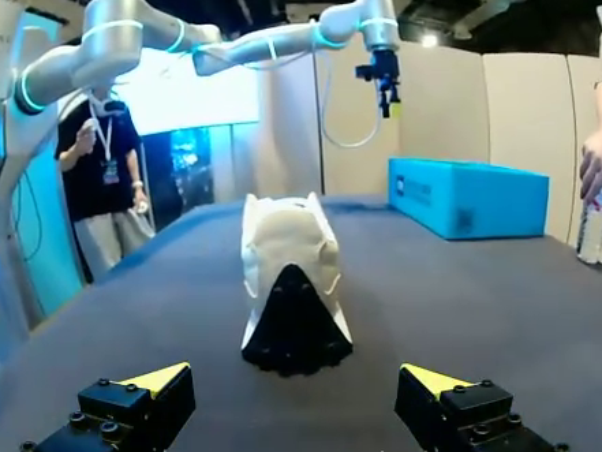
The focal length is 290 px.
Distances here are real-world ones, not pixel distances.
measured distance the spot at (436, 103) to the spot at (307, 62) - 3 ft
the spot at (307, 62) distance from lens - 6 ft
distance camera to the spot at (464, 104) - 6 ft
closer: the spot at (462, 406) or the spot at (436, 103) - the spot at (462, 406)
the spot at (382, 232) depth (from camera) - 2 ft
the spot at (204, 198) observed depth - 8 ft
